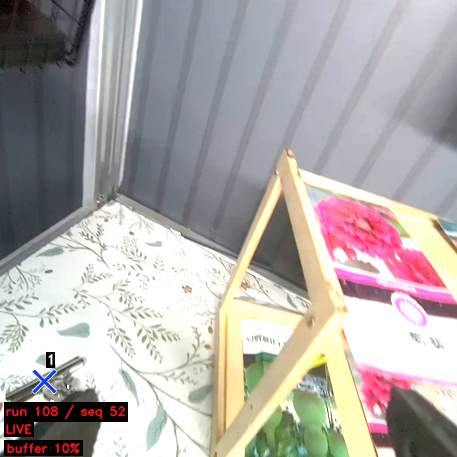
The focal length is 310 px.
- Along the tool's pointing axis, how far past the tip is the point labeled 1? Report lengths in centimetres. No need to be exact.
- ~13 cm
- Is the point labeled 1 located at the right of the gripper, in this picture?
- nope
